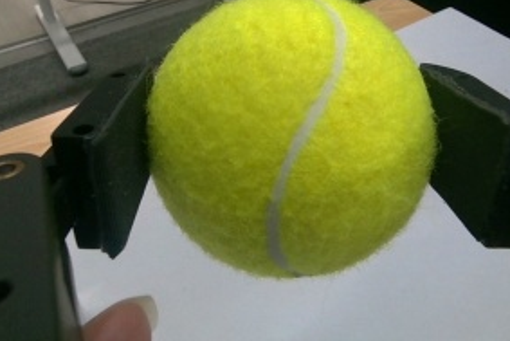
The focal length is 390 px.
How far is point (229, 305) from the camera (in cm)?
25.8
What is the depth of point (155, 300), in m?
0.256
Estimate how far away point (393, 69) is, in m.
0.087
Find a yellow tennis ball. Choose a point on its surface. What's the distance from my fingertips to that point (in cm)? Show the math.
Where the fingertips would meet: pixel (276, 107), depth ≈ 10.8 cm
Yellow tennis ball: pixel (292, 143), depth ≈ 7.8 cm
Ahead = object depth - fingertip depth = 7.8 - 10.8 = -3.0 cm
Right of the fingertips ≈ 0.2 cm
Down from the fingertips ≈ 0.8 cm
Total distance = sqrt(ahead^2 + right^2 + down^2) = sqrt((-3.0)^2 + 0.2^2 + 0.8^2) = 3.1 cm
